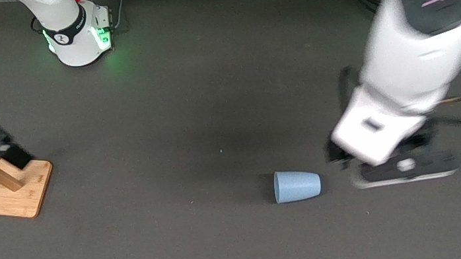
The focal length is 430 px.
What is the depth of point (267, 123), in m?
1.177
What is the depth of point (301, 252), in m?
1.050
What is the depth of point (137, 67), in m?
1.257
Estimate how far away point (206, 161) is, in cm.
114.6
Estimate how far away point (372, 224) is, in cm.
106.5
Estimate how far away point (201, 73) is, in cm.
123.6
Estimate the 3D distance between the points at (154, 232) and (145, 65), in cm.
50.2
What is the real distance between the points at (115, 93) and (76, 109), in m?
0.119
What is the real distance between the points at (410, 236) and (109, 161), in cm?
79.8
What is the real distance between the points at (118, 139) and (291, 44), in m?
0.563
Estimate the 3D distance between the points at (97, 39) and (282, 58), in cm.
53.0
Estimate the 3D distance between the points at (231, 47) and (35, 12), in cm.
51.6
